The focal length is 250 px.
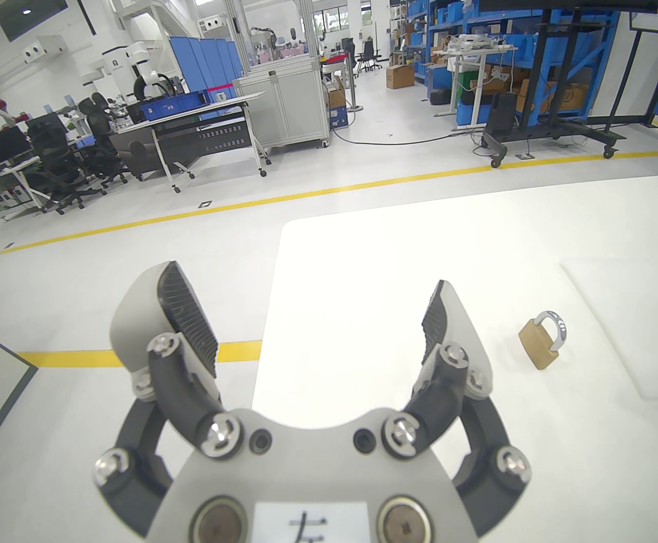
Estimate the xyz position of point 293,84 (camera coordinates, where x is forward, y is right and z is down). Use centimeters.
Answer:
(257.8, -27.8, -201.1)

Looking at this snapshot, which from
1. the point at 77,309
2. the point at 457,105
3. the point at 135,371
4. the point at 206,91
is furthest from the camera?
the point at 457,105

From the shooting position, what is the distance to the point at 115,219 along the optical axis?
251.2 centimetres

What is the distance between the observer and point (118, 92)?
298.5 centimetres

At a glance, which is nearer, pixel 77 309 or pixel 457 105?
pixel 77 309

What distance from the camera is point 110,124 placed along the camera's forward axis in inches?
118.09

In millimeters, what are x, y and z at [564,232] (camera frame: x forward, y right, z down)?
(376, 397, -63)

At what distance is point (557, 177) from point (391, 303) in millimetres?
2277

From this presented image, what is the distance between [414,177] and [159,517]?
7.711ft

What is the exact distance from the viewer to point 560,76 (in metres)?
1.745

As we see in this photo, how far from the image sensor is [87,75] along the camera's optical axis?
2.968 m

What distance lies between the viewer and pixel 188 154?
264.0cm

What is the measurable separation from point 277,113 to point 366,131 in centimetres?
116.2

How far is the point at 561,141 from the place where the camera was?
2081 mm

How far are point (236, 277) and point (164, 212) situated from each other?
1.507 m

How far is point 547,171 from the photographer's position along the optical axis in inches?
70.08

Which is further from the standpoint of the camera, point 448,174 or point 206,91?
point 206,91

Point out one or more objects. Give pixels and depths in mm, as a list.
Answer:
- lock (540, 343): 243 mm
